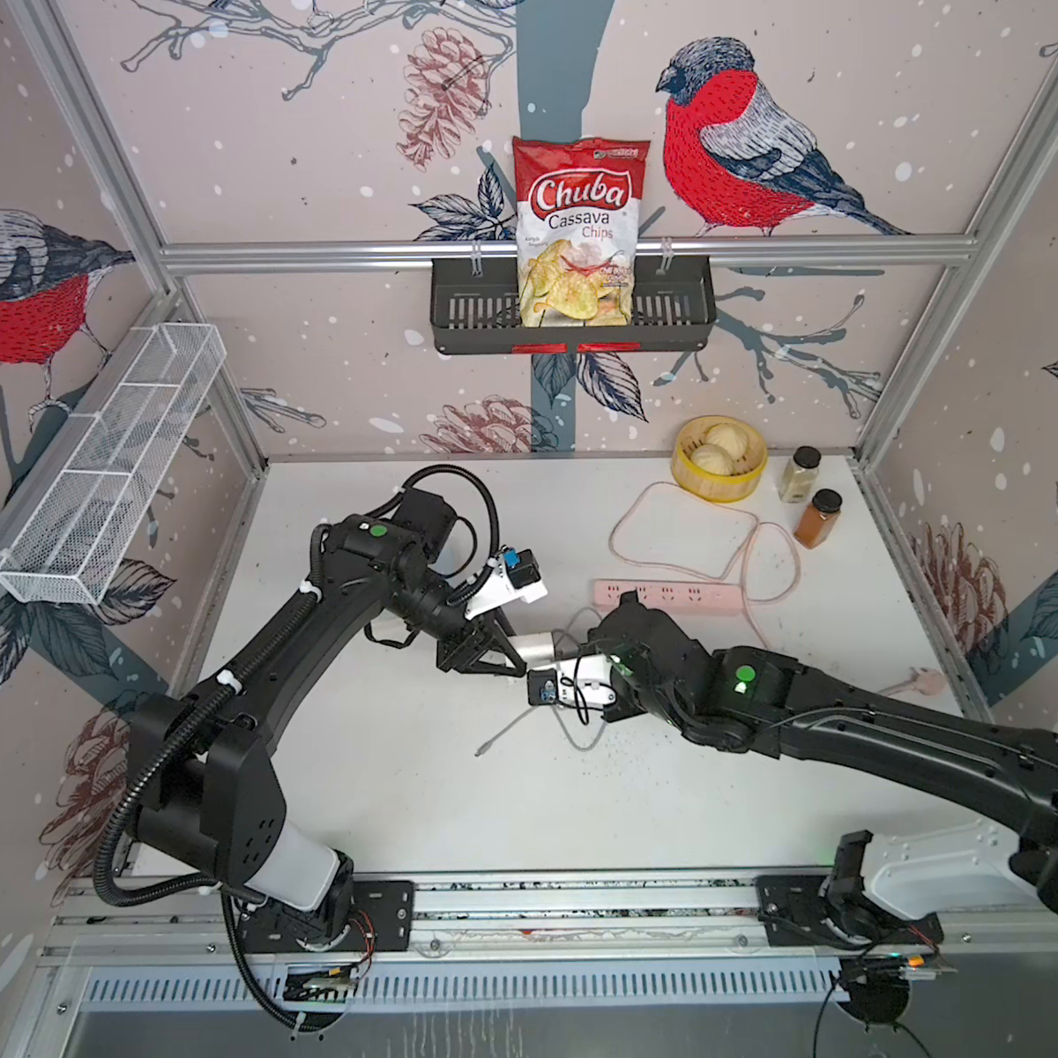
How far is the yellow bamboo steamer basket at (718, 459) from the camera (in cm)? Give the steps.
Edge pixels: (671, 459), (766, 459)
Physical span ≈ 17.9 cm
Span in the image = 766 − 671 = 95 px
Focal length ≈ 640 px
Depth = focal length × physical span / span in the image = 640 × 17.9 / 95 = 120.6 cm
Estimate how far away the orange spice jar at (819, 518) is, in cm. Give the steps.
Edge pixels: (803, 546), (835, 489)
Physical span ≈ 10.9 cm
Span in the image = √((835 − 803)² + (546 − 489)²) = 65 px
Depth = focal length × physical span / span in the image = 640 × 10.9 / 65 = 107.3 cm
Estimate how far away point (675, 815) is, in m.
0.831
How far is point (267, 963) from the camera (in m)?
0.725
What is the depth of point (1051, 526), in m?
0.827
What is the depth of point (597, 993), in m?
0.705
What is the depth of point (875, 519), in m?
1.146
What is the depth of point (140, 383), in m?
0.871
